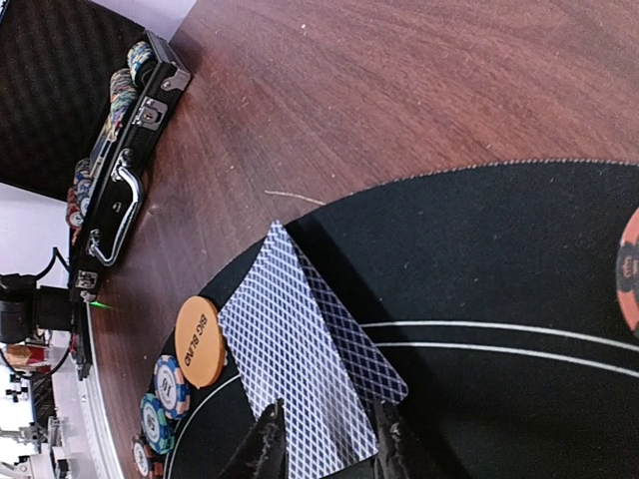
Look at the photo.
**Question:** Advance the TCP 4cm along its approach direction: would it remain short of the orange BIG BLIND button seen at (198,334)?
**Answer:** yes

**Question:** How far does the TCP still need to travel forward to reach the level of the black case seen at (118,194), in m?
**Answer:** roughly 0.212m

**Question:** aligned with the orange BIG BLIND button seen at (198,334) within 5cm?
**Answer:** no

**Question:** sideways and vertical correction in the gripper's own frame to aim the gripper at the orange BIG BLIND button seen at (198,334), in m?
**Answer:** left by 0.068m, down by 0.025m

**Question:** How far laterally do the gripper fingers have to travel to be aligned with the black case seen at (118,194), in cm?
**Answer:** left by 20.0cm

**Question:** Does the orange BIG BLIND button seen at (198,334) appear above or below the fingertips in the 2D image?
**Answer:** above

